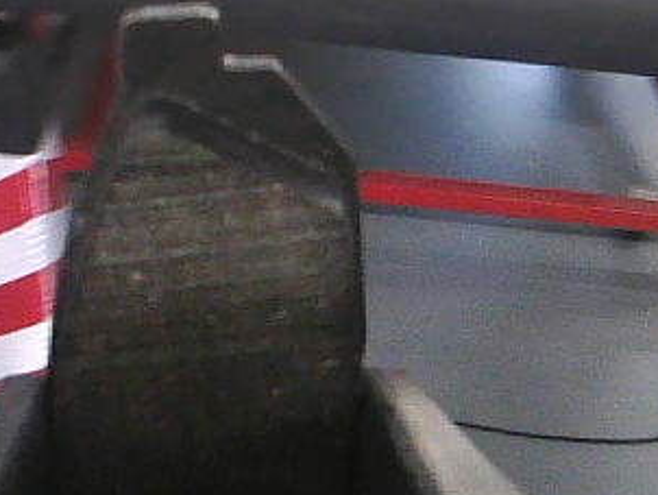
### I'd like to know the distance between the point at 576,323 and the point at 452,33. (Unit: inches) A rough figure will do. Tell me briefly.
The distance separating the point at 576,323 and the point at 452,33 is roughly 40 inches.

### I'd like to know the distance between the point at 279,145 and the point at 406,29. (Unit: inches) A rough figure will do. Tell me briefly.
The distance separating the point at 279,145 and the point at 406,29 is roughly 33 inches.

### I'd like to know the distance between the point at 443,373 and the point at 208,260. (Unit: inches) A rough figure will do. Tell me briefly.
The distance separating the point at 443,373 and the point at 208,260 is roughly 64 inches.

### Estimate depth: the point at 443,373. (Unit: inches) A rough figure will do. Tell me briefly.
The point at 443,373 is at a depth of 68 inches.

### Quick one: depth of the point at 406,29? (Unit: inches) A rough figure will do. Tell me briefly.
The point at 406,29 has a depth from the camera of 36 inches.

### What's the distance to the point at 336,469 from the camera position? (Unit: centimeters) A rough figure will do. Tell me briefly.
Seen from the camera, the point at 336,469 lies at a depth of 12 centimeters.

